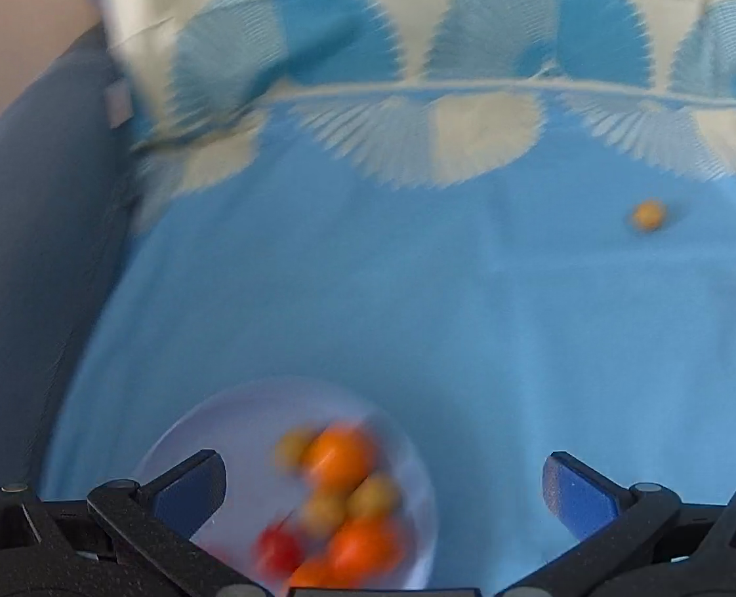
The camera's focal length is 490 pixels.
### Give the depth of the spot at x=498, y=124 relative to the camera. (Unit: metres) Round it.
around 0.47 metres

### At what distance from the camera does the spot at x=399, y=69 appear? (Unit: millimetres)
around 497 millimetres

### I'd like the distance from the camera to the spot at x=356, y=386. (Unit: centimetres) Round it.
around 33 centimetres

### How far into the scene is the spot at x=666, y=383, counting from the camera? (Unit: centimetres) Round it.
around 29 centimetres

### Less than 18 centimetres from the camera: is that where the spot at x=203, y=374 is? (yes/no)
no

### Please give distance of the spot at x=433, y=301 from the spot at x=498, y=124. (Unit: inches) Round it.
around 9 inches

